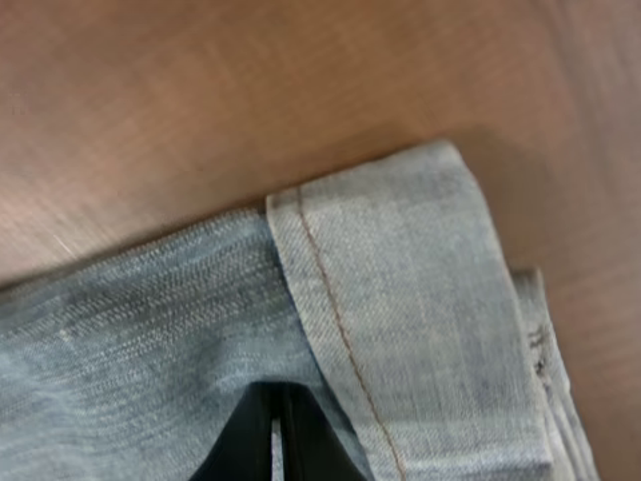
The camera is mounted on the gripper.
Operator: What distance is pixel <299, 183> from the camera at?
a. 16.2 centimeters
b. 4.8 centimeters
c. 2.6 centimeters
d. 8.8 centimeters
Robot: d
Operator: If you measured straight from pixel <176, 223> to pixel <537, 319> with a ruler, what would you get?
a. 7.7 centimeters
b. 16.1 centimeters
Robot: a
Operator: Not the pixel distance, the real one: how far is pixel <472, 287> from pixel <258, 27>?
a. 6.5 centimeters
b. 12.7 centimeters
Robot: a
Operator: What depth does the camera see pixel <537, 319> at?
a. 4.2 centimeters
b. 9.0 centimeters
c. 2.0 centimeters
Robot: b
